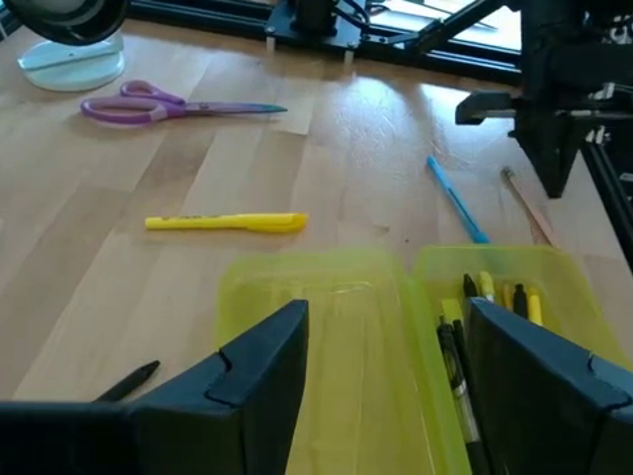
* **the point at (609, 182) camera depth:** 47.0 centimeters
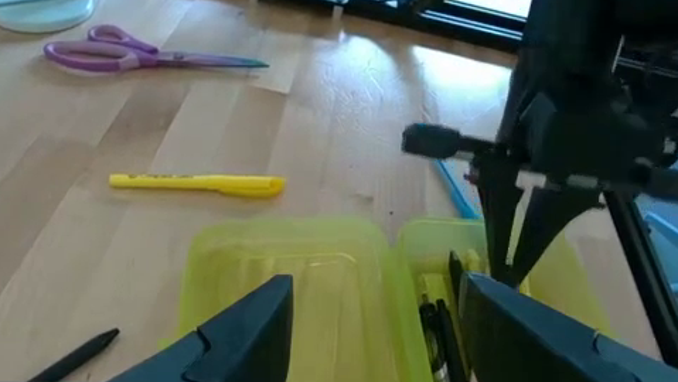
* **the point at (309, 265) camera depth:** 34.3 centimeters
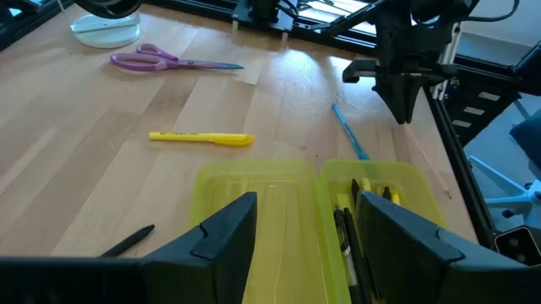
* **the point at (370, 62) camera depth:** 42.2 centimeters
